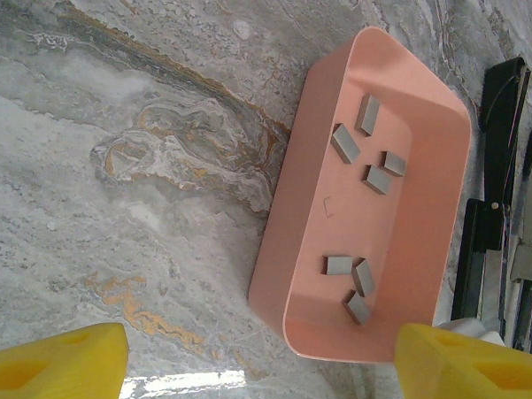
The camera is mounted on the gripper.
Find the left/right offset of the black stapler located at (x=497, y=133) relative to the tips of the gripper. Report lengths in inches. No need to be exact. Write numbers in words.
Right by nine inches.
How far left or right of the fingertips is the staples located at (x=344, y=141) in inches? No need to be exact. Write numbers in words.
Right by two inches.
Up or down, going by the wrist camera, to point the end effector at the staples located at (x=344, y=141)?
Up.
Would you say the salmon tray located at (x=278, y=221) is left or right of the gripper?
Right.
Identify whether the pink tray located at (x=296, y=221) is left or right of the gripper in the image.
Right.
